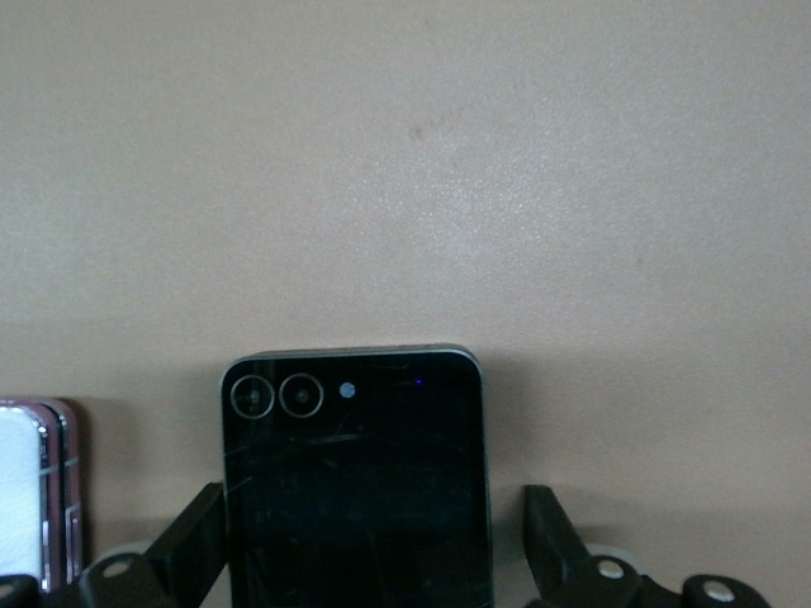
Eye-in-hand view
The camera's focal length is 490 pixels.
the lilac-white phone at [38, 488] offset left or right (mm): left: 90
Tool tip up/down in camera frame to the lilac-white phone at [38, 488]: up
L/R offset to the black phone at [355, 481] (mm): left: 4
gripper-frame vertical shift to the black phone at [355, 481] (mm): up: 21
